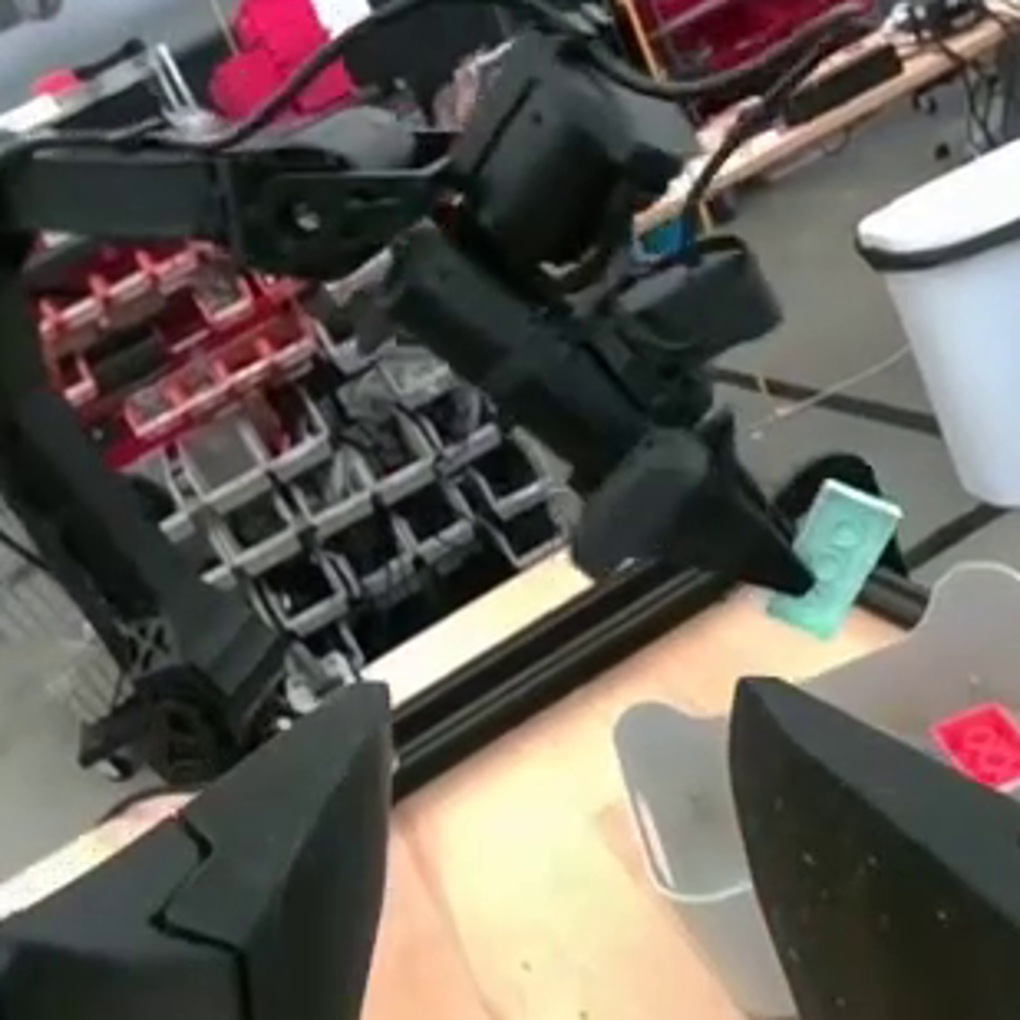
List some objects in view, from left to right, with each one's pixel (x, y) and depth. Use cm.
- gray storage bin: [222, 467], 226.1 cm
- gray storage bin: [311, 443], 225.8 cm
- gray storage bin: [335, 493], 230.6 cm
- gray storage bin: [371, 559], 238.0 cm
- gray storage bin: [417, 470], 231.8 cm
- gray storage bin: [434, 523], 239.5 cm
- gray storage bin: [675, 767], 51.8 cm

